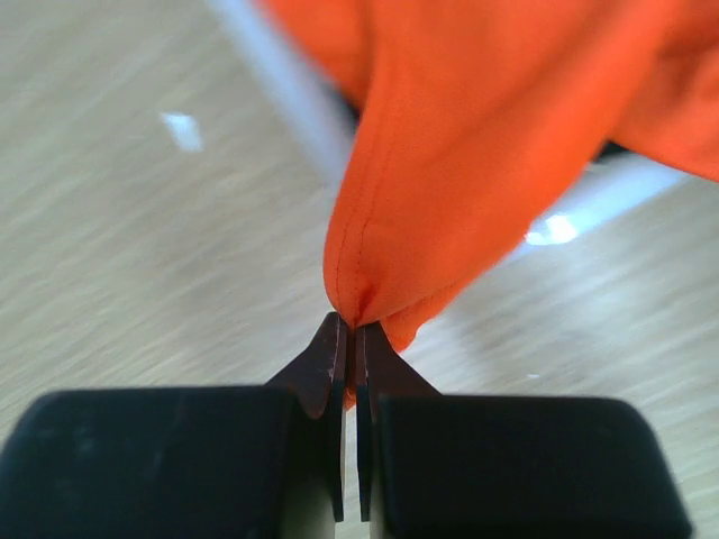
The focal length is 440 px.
For this image, determine the depth of the orange t-shirt at (483, 135). I need it in cm. Number only.

17

Based on this photo, what's the distance between the orange t-shirt at (483, 135) and the basket at (281, 96) (cm)? Number only.

8

Please give distance of point (575, 366) from point (336, 83). I need it in cm. Number only.

24

